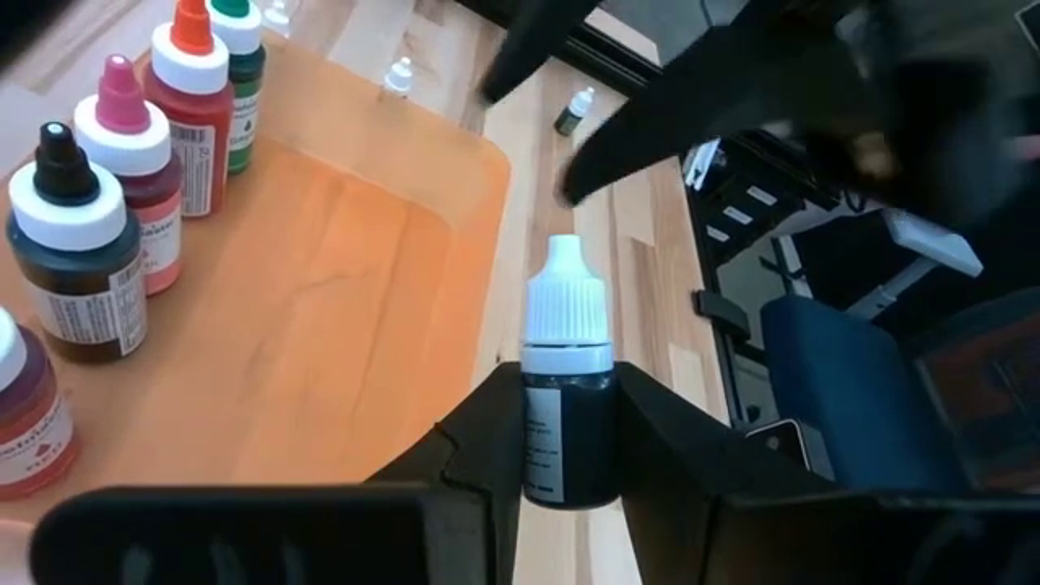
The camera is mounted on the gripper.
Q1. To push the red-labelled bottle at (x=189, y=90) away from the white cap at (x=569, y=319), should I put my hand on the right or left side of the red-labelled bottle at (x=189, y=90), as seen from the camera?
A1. right

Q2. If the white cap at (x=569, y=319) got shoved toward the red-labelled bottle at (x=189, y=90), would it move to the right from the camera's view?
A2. no

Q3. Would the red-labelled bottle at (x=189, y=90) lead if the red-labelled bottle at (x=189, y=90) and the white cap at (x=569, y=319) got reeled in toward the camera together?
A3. no

